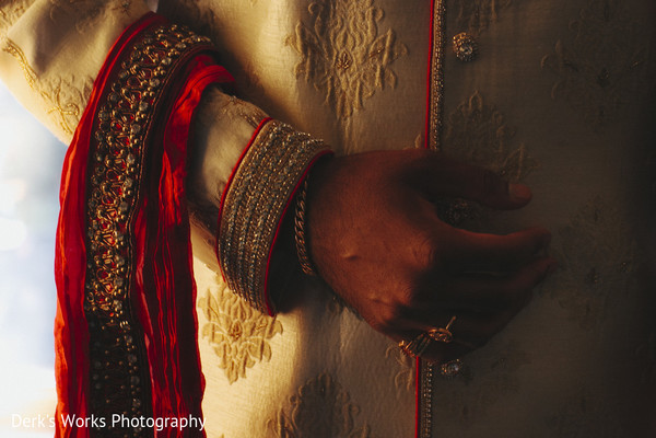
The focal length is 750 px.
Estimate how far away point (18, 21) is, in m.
0.441
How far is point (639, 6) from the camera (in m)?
0.427
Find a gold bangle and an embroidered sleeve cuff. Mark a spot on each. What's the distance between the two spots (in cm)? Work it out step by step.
Gold bangle: pixel (302, 230), depth ≈ 41.6 cm
Embroidered sleeve cuff: pixel (260, 206), depth ≈ 41.2 cm
Gap in the image plane ≈ 2.6 cm
Depth gap = 41.6 - 41.2 = 0.4 cm
Straight-line distance = sqrt(gap in the image plane^2 + depth gap^2) = sqrt(2.6^2 + 0.4^2) = 2.6 cm
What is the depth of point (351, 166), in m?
0.415
